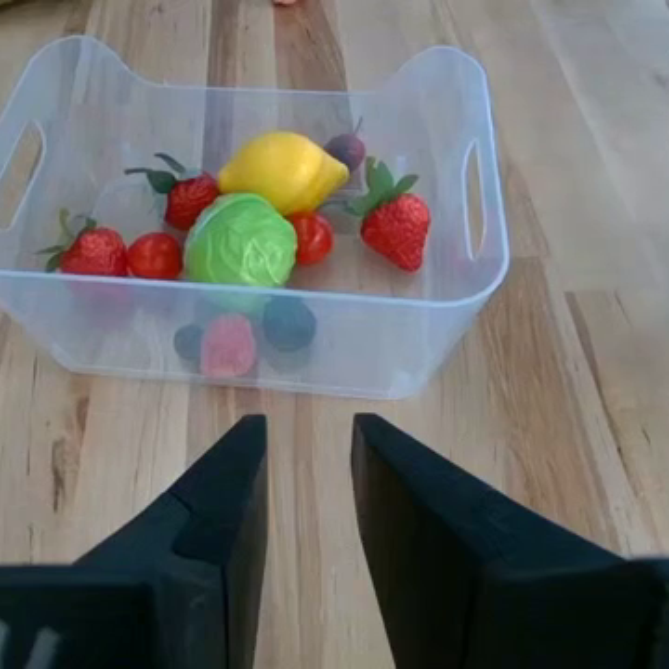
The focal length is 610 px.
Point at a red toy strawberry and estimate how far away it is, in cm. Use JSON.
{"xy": [394, 212], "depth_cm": 28.6}
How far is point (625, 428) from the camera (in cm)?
25.0
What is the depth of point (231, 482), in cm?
7.8
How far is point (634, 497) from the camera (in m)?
0.235
